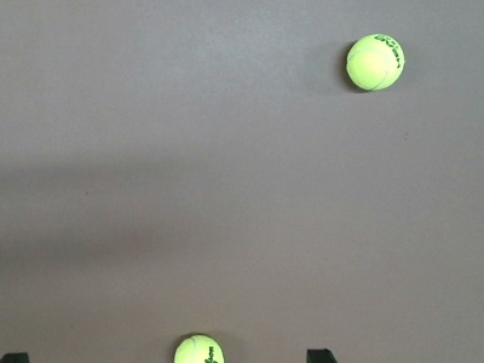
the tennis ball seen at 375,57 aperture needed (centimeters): 6.5
